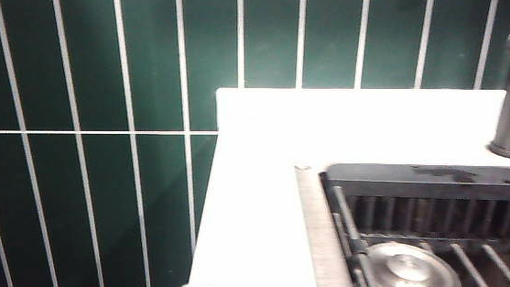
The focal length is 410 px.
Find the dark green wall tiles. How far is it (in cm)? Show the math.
Pixel: (74, 54)
Endpoints: (64, 25), (114, 20)
Span in pixels = sqrt((114 - 64)^2 + (25 - 20)^2) = 50 px
True span: about 6.5 cm
Depth = focal length * true span / span in pixels = 410 * 6.5 / 50 = 53.3 cm
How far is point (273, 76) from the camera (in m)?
0.552
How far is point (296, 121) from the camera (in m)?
0.561
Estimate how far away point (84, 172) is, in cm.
61.3
